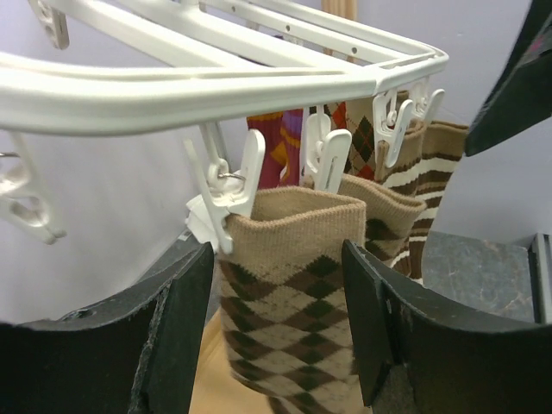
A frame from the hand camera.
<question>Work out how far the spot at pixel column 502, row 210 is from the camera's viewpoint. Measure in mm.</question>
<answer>approximately 648 millimetres</answer>
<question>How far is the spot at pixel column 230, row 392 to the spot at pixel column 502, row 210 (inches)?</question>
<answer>approximately 23.2 inches</answer>
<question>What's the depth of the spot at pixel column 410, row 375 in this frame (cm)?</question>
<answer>approximately 7.3 centimetres</answer>
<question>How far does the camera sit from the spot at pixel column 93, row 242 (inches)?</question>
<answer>approximately 24.6 inches</answer>
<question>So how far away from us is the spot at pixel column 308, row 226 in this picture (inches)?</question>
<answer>approximately 5.6 inches</answer>
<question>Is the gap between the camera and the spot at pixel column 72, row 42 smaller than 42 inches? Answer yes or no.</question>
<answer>yes</answer>
